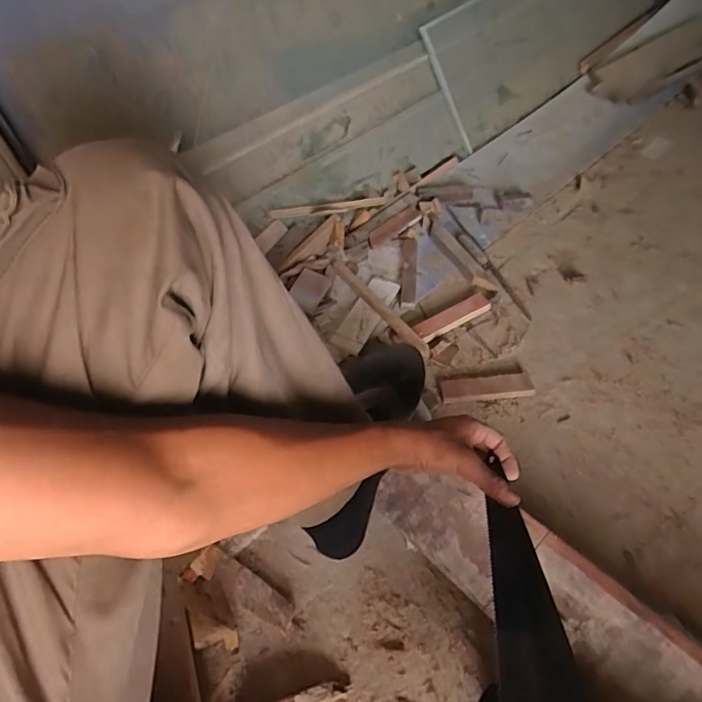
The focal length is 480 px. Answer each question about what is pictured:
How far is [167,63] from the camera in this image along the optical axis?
2.573ft

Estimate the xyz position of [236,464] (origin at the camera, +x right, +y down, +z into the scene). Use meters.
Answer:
(-0.074, 0.074, 0.313)

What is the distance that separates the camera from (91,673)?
0.925ft

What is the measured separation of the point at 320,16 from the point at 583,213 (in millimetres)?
668

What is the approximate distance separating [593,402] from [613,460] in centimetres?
9.8

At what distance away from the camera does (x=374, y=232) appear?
1012mm

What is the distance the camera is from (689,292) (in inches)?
35.38

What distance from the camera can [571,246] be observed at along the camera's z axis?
98.8 cm

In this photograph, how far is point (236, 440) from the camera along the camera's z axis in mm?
317

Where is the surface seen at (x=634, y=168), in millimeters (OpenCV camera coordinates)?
(679, -437, 1154)

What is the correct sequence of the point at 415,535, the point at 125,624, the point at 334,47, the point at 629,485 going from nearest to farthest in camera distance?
the point at 125,624, the point at 415,535, the point at 629,485, the point at 334,47

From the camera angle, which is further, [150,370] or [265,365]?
[265,365]

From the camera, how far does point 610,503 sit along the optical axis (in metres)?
0.688

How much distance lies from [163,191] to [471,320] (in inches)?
27.35

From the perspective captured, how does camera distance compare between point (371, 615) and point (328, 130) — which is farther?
point (328, 130)

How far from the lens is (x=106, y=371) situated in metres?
0.283

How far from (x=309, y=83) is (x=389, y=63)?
22.2cm

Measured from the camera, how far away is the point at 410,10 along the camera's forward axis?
104.5 centimetres

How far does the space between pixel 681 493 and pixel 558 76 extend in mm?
1159

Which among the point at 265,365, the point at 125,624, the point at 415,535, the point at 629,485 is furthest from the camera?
the point at 629,485

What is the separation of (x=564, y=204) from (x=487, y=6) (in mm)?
548

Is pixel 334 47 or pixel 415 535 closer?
pixel 415 535

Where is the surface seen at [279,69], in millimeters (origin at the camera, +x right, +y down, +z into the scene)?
(-134, -524, 898)
